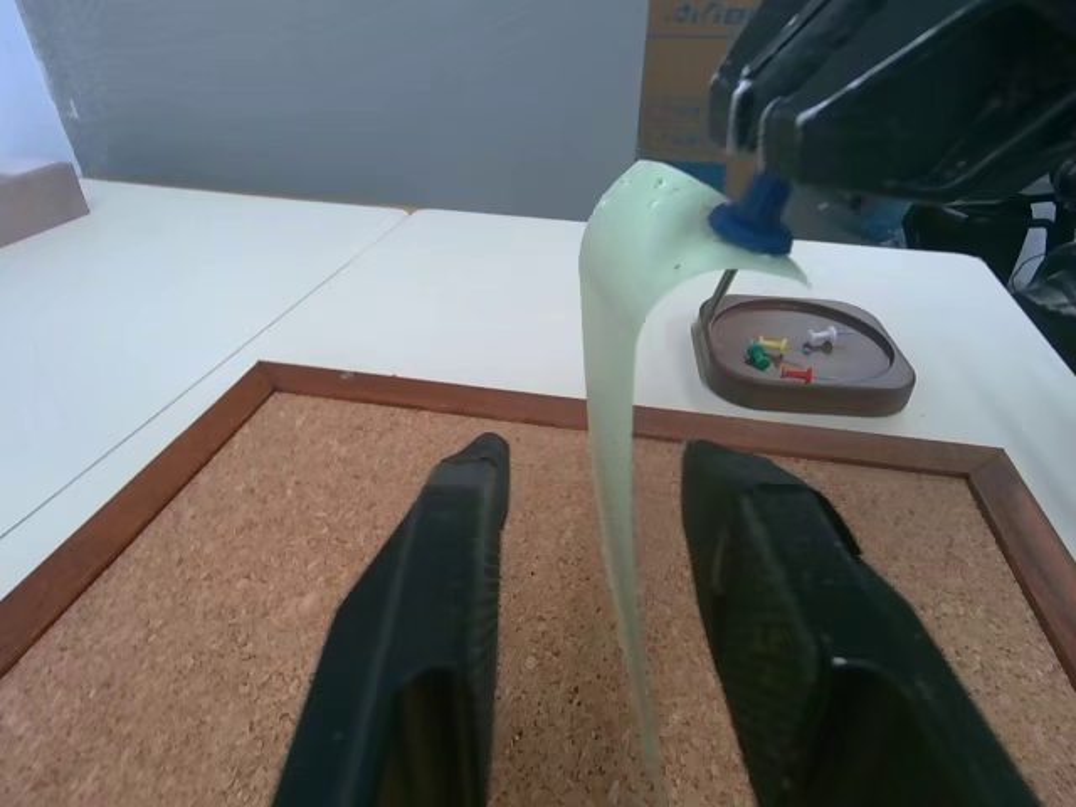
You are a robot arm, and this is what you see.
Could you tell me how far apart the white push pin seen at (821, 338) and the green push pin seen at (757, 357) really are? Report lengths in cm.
That's roughly 4.4 cm.

